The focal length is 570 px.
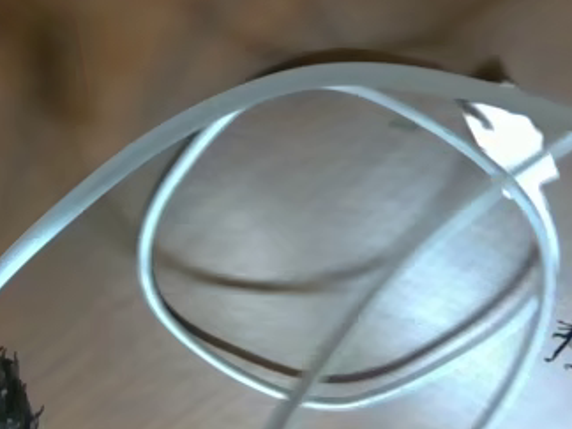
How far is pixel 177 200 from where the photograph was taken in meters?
0.142

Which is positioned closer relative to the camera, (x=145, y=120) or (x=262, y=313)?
(x=145, y=120)

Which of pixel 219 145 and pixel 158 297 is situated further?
pixel 158 297

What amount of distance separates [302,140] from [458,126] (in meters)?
0.037

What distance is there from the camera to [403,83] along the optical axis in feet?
0.418

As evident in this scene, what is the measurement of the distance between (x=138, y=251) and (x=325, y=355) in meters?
0.062

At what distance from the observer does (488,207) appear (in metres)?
0.144

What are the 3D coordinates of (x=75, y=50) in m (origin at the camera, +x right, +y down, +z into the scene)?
(-0.046, -0.036, 0.123)

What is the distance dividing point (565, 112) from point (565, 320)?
0.064 meters

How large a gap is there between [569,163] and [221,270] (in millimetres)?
92

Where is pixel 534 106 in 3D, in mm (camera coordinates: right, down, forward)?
(58, -25, 131)

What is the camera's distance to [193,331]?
163mm

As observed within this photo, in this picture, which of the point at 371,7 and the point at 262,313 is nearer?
the point at 371,7

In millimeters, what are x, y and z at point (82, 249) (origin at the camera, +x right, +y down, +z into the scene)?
(-52, 9, 148)

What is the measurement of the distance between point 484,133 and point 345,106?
3.4 centimetres

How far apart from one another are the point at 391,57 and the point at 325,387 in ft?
0.330

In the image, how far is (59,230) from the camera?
0.478 ft

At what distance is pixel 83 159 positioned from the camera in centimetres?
13.6

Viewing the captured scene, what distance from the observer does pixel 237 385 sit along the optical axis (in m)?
0.174

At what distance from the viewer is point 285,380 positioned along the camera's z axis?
0.567 ft

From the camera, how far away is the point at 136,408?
0.178 metres
